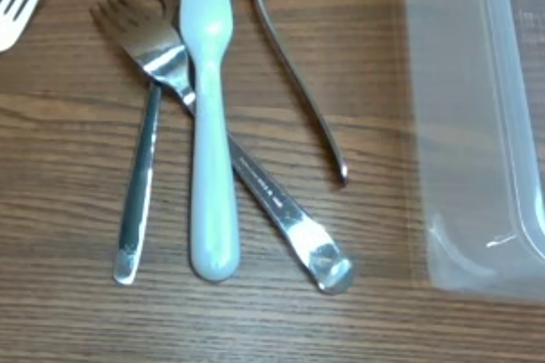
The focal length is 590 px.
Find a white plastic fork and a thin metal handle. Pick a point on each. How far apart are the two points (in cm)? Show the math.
White plastic fork: pixel (206, 4), depth ≈ 28.5 cm
Thin metal handle: pixel (134, 223), depth ≈ 26.8 cm
Difference in the image plane ≈ 11.0 cm
Depth difference = 28.5 - 26.8 = 1.7 cm
Straight-line distance = √(difference in the image plane² + depth difference²) = √(11.0² + 1.7²) = 11.1 cm
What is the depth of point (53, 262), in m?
0.259
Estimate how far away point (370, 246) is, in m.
0.276
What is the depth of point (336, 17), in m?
0.320
